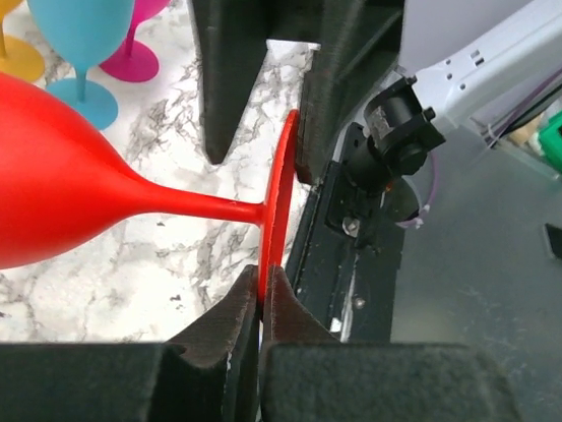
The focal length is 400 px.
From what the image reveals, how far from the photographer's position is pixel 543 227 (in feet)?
2.27

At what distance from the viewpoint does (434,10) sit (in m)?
0.65

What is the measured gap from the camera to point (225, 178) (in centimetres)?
46.7

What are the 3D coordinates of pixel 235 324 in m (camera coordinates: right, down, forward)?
(-0.010, 0.025, 0.088)

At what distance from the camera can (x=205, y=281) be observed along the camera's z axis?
1.295ft

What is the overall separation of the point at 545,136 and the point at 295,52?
55.2 centimetres

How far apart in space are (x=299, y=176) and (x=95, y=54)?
293mm

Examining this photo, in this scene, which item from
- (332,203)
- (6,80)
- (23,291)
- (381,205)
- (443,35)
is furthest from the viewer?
(443,35)

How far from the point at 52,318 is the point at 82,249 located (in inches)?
2.59

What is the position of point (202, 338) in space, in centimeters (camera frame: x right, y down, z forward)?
(-1.6, 2.6, 8.1)

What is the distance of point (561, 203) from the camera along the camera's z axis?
2.495 ft

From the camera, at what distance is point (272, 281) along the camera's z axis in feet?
0.41

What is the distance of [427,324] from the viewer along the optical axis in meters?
0.48

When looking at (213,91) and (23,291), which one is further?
(23,291)

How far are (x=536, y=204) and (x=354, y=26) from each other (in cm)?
73.4

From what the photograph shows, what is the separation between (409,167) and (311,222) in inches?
5.14

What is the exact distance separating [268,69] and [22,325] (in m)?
0.46

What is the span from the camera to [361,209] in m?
0.52

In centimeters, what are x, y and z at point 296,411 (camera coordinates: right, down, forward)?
(0.1, 1.5, 2.9)

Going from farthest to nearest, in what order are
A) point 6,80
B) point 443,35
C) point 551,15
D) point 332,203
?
1. point 443,35
2. point 332,203
3. point 551,15
4. point 6,80

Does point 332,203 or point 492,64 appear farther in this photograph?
point 332,203

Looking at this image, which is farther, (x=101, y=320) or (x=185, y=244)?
(x=185, y=244)

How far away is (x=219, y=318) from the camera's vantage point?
0.09 m
